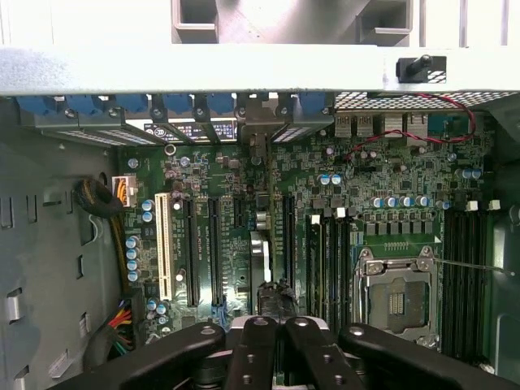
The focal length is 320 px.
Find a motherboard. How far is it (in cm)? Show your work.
Location: (320, 218)
Edges: (125, 225), (452, 233)
Size in the image = √((452 - 125)² + (233 - 225)²) = 327 px
Real size ≈ 28.0 cm
Distance = focal length × real size / size in the image = 320 × 28.0 / 327 = 27.4 cm
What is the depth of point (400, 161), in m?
0.273
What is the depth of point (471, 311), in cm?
28.6
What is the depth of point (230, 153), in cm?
26.4
